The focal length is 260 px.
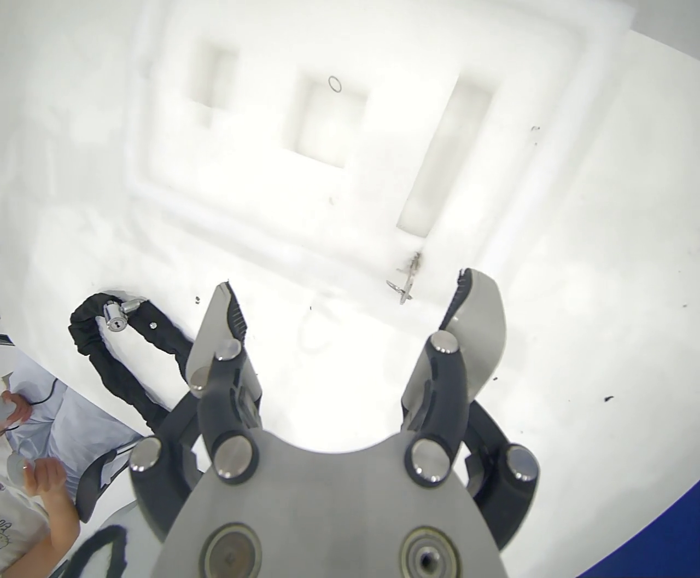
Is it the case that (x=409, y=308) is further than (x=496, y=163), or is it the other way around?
(x=409, y=308)

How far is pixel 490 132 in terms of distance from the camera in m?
0.150

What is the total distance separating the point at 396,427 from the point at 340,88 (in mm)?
301

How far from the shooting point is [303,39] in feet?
0.536

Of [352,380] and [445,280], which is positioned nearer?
[445,280]

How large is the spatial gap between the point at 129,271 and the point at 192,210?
6.77 inches

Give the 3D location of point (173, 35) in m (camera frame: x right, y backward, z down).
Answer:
(-0.126, -0.179, -0.183)

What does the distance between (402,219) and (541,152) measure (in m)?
0.089

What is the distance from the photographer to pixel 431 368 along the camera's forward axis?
0.077m

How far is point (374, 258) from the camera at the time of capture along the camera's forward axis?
188mm

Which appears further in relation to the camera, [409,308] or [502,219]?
[409,308]

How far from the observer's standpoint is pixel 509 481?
64 millimetres

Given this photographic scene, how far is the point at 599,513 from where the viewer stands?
22.8 cm

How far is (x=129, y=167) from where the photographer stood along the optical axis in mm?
215

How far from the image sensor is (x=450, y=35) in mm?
141

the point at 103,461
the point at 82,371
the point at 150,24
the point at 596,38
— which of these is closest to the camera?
the point at 596,38

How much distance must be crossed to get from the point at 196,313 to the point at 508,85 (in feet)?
1.121

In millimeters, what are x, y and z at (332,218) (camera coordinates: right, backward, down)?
(-7, -190, -44)

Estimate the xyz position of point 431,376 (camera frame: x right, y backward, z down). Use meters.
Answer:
(0.026, -0.075, 0.029)

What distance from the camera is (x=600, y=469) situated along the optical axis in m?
0.217

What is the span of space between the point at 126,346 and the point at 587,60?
1.736 feet

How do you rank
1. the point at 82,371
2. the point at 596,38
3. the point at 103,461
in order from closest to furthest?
the point at 596,38 < the point at 82,371 < the point at 103,461

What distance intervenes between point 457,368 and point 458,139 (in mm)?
146
